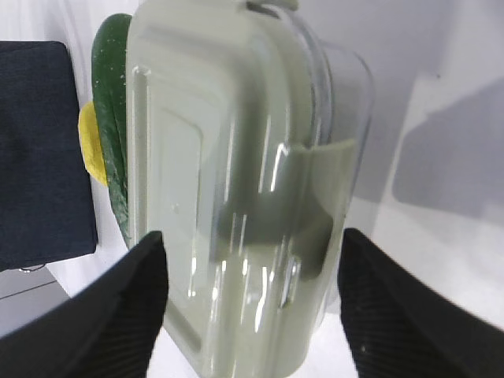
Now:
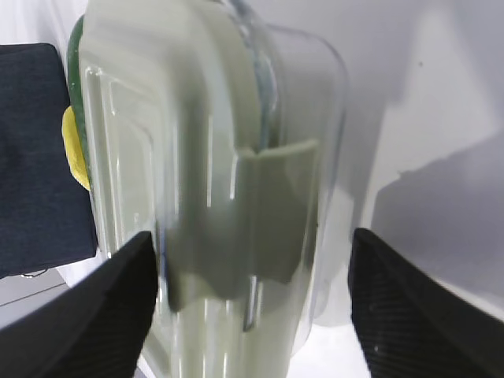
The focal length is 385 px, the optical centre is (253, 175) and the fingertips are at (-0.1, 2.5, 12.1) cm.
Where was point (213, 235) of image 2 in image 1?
[261, 216]
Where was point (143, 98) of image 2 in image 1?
[197, 98]
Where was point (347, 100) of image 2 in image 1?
[373, 107]
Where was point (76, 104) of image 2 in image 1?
[98, 101]
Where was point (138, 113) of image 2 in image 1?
[189, 110]
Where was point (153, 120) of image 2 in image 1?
[207, 118]
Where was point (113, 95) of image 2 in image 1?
[161, 91]
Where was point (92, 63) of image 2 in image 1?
[141, 63]
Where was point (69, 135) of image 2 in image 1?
[87, 130]
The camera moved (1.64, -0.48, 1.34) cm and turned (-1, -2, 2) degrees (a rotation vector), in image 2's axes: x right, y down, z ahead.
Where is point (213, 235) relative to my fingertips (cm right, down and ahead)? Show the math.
Match in image 1: (261, 216)
Lens distortion: small
With the camera's turn undone = (261, 216) rotated by (1, 2, -2) degrees = (276, 209)
Shift in x = 276 − 213 = 63 px
Pixels from centre = 276 − 253 = 23 px
Depth = (focal length × move right − pixels from centre × move ahead) ÷ shift = (385 × 1.64 − 23 × 1.34) ÷ 63 = (631.4 − 30.82) ÷ 63 = 600.58 ÷ 63 = 9.5 cm
Right of the camera = (x − centre x) × depth ÷ focal length = (213 − 253) × 9.5 ÷ 385 = -1.0 cm
Down from the camera = (y − centre y) × depth ÷ focal length = (235 − 175) × 9.5 ÷ 385 = 1.5 cm
Offset = (right, down, depth) − fingertips = (-1.0, 1.5, 9.5) − (-0.1, 2.5, 12.1) = (-0.9, -1.0, -2.6) cm
Between the fingers? no
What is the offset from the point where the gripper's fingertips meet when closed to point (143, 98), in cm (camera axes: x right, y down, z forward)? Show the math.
Match in image 1: (197, 98)
Lens distortion: small
With the camera's turn undone = (197, 98) rotated by (1, 2, -2) degrees = (208, 93)
Shift in x = 208 − 143 = 65 px
Pixels from centre = 208 − 253 = -45 px
Depth = (focal length × move right − pixels from centre × move ahead) ÷ shift = (385 × 1.64 − (-45) × 1.34) ÷ 65 = (631.4 − (-60.3)) ÷ 65 = 691.7 ÷ 65 = 10.6 cm
Right of the camera = (x − centre x) × depth ÷ focal length = (143 − 253) × 10.6 ÷ 385 = -3.0 cm
Down from the camera = (y − centre y) × depth ÷ focal length = (98 − 175) × 10.6 ÷ 385 = -2.1 cm
Offset = (right, down, depth) − fingertips = (-3.0, -2.1, 10.6) − (-0.1, 2.5, 12.1) = (-2.9, -4.6, -1.5) cm
Between the fingers? no
